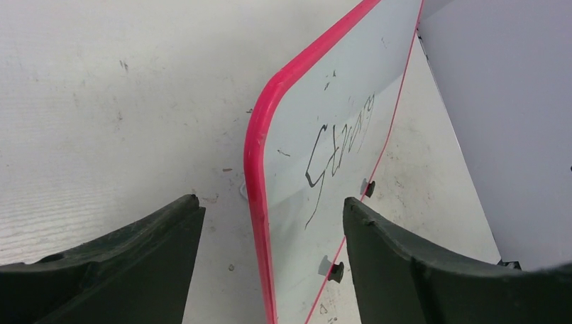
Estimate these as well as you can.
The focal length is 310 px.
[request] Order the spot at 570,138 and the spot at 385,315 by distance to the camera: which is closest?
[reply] The spot at 385,315
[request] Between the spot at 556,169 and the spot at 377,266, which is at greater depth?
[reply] The spot at 556,169
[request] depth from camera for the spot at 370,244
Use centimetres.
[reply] 10.1 cm
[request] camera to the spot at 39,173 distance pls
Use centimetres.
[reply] 24.9 cm
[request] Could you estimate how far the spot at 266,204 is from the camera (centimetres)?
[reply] 12.1 cm
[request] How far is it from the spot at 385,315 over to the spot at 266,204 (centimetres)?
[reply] 5.7 cm
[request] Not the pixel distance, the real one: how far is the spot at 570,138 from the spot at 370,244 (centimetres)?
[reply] 89.5 cm
